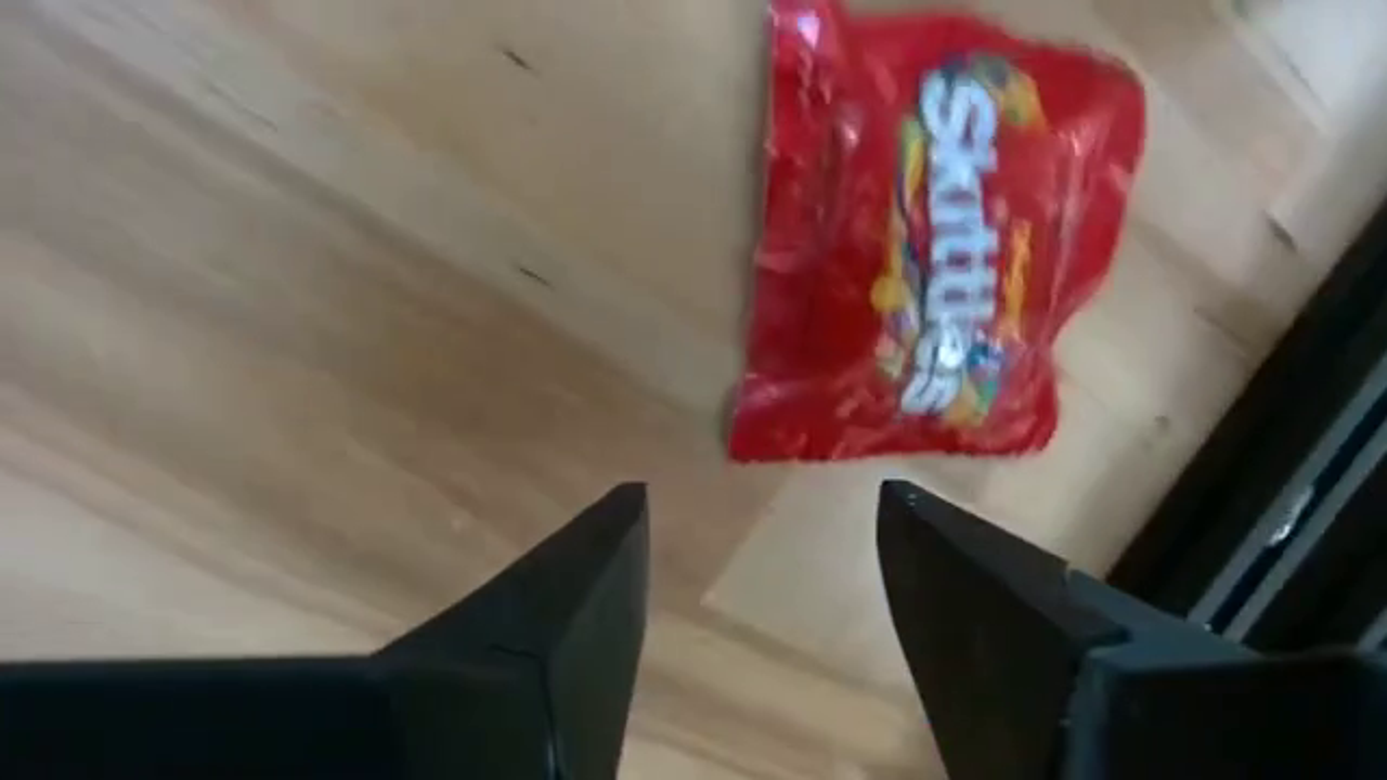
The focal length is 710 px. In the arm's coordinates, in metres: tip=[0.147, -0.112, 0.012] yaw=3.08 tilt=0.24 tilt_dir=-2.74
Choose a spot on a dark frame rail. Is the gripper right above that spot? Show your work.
Dark frame rail: pixel (1301, 521)
Going straight down, the gripper lands at: (736, 456)
Offset right in the image ≈ 0.127 m
Offset up in the image ≈ -0.021 m
Image right, in the arm's axes = (cos(yaw), sin(yaw)) = (cos(3.08), sin(3.08)) = (-0.998, 0.062)
Image up, in the arm's axes = (-sin(yaw), cos(yaw)) = (-0.062, -0.998)
Move = offset right × image right + offset up × image up = 0.127 × (-0.998, 0.062) + (-0.021) × (-0.062, -0.998) = (-0.125, 0.029) m
Goal = tip + move = (0.147, -0.112) + (-0.125, 0.029) = (0.022, -0.083) m
Length of the move = √((-0.125)² + 0.029²) = 0.128 m
Lined up (within 0.02 m)? 0.128 ≥ 0.02, so no
